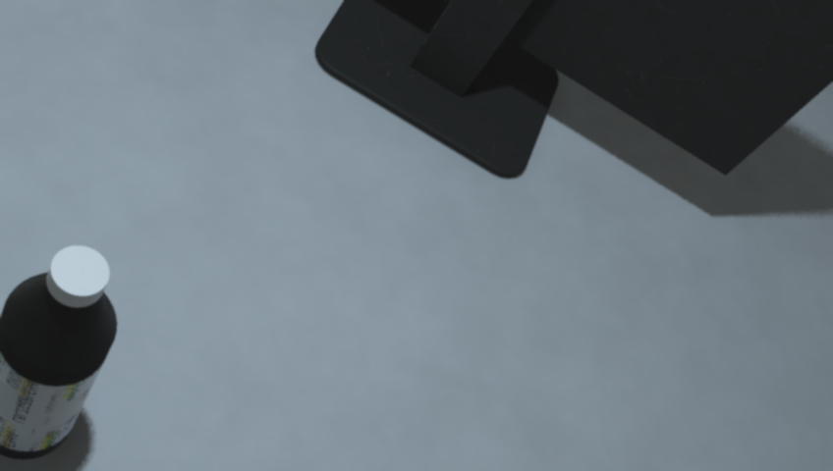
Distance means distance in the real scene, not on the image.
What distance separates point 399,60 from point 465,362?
0.977 feet

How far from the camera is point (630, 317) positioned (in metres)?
1.011

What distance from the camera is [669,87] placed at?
3.275 ft

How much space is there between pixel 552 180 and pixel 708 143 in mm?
144

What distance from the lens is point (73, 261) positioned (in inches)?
23.41

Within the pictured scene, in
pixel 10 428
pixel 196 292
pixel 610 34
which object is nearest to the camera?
pixel 10 428

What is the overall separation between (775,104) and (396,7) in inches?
14.05

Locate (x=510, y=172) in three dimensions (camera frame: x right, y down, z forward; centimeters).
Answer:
(8.5, -5.7, 102.8)

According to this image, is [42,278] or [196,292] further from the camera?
[196,292]

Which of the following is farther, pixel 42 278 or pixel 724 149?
pixel 724 149

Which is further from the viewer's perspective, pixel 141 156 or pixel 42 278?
pixel 141 156

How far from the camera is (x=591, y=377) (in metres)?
0.957

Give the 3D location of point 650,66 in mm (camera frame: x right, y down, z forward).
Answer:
(203, -147, 988)

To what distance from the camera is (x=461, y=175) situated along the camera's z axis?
3.326ft

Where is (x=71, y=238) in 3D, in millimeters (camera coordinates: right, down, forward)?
(-248, 2, 820)

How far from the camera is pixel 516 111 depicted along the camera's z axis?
107.2cm

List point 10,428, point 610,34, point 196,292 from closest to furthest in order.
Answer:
point 10,428
point 196,292
point 610,34

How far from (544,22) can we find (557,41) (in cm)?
2.2

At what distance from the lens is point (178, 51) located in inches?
37.43

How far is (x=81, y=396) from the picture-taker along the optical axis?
2.208 ft

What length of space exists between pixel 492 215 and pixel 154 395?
35.5 cm

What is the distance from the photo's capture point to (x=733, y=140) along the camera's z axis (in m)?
1.017

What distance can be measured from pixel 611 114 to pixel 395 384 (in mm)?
417
